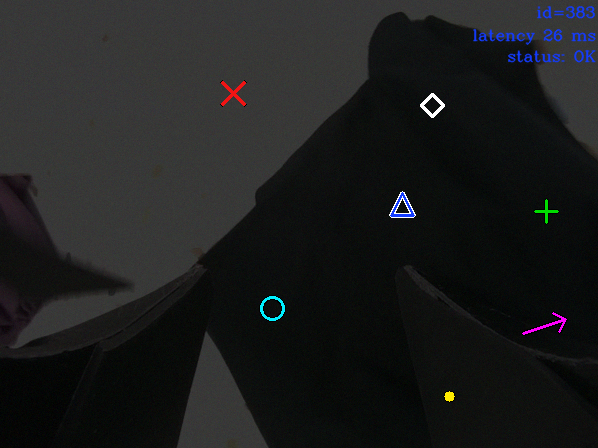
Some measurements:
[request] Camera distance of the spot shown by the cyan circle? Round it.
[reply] 23 cm
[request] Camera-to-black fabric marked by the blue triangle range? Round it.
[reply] 19 cm
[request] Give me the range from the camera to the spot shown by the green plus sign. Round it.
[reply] 15 cm
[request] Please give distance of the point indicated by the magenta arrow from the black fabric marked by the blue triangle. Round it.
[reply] 8 cm
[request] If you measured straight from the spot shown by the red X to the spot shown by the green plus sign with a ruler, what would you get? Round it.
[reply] 23 cm
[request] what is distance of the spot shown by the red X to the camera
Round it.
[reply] 28 cm
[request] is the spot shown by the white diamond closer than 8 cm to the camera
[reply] Nope
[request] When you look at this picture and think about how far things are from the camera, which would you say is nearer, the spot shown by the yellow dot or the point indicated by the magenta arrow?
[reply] The spot shown by the yellow dot
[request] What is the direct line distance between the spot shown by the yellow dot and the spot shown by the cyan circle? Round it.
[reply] 15 cm
